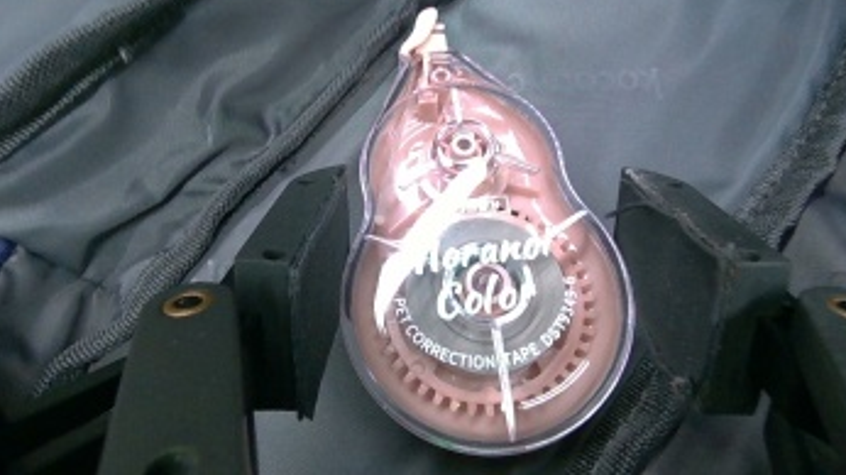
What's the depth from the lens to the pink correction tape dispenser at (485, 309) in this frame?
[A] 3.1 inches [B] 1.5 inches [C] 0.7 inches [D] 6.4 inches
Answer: [A] 3.1 inches
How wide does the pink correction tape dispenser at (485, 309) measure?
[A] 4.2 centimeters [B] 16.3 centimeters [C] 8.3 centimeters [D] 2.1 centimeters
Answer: [A] 4.2 centimeters
